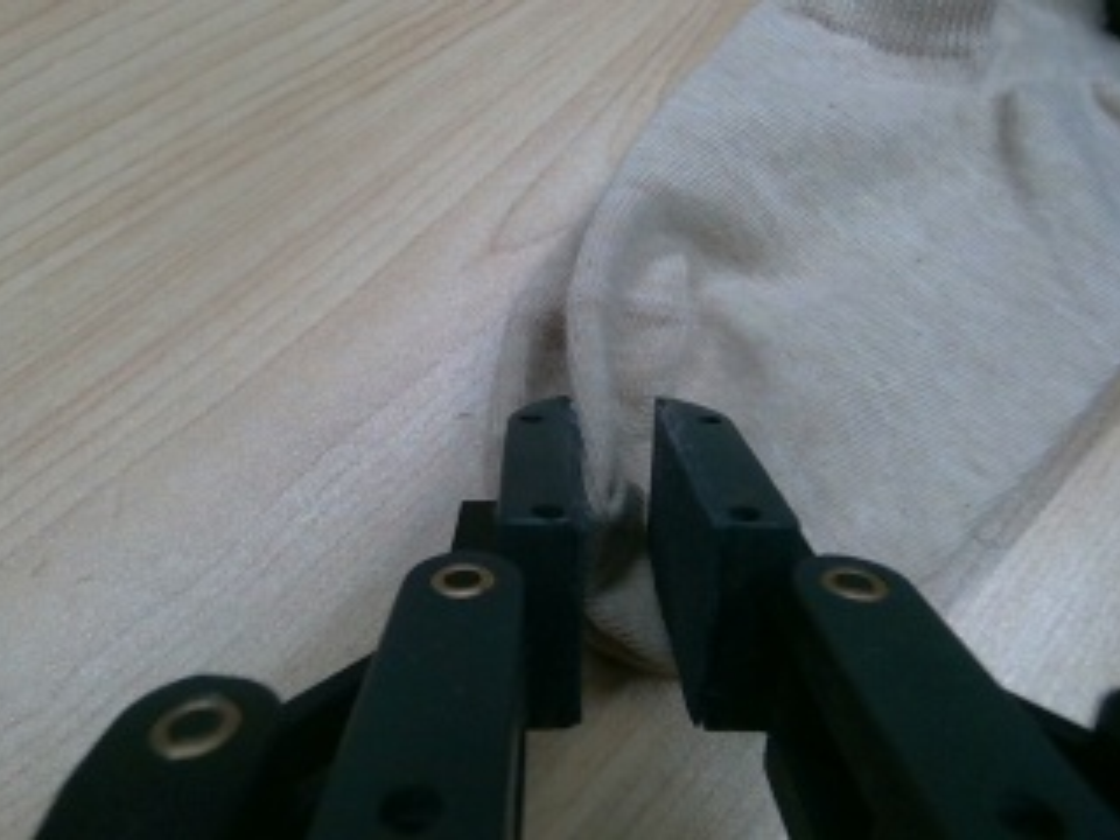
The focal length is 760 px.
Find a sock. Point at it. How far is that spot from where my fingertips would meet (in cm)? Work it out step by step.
Where the fingertips would meet: pixel (604, 470), depth ≈ 11.4 cm
Sock: pixel (876, 264), depth ≈ 12.6 cm
Forward = object depth - fingertip depth = 12.6 - 11.4 = 1.2 cm
Right of the fingertips ≈ 4.7 cm
Down from the fingertips ≈ -3.4 cm
Distance = sqrt(forward^2 + right^2 + down^2) = sqrt(1.2^2 + 4.7^2 + (-3.4)^2) = 5.9 cm
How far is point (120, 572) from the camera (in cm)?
11.3
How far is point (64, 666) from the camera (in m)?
0.11
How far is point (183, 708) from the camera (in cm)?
5.8
